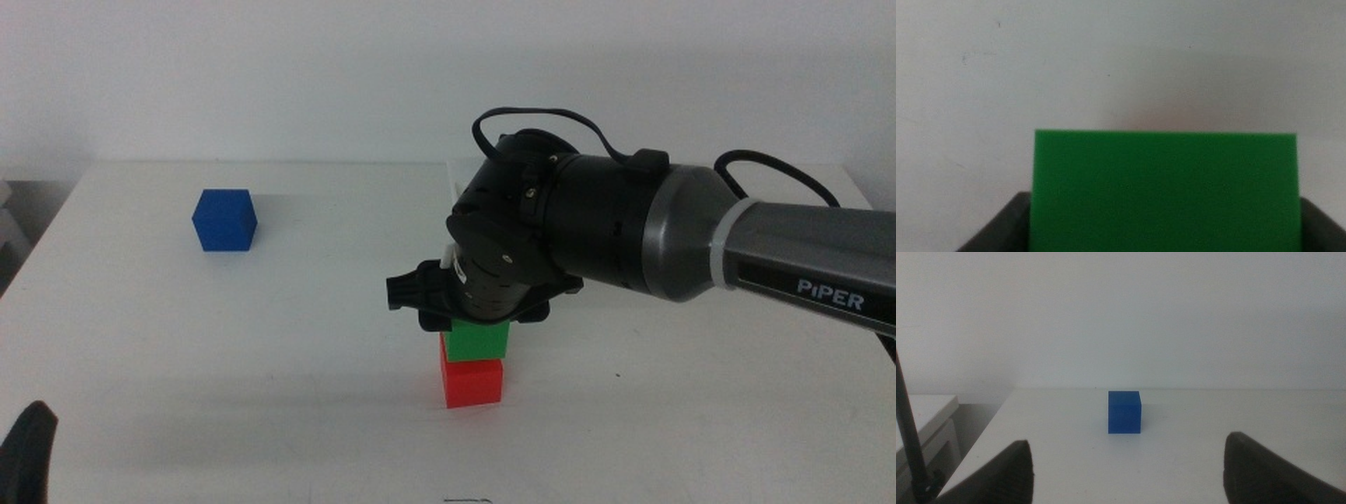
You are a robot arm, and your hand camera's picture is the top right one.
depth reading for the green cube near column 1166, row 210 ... 95 millimeters
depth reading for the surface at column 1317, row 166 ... 206 millimeters
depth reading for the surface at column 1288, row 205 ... 99 millimeters
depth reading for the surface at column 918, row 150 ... 212 millimeters
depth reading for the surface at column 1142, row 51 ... 211 millimeters
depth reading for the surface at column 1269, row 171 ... 98 millimeters
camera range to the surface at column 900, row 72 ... 214 millimeters
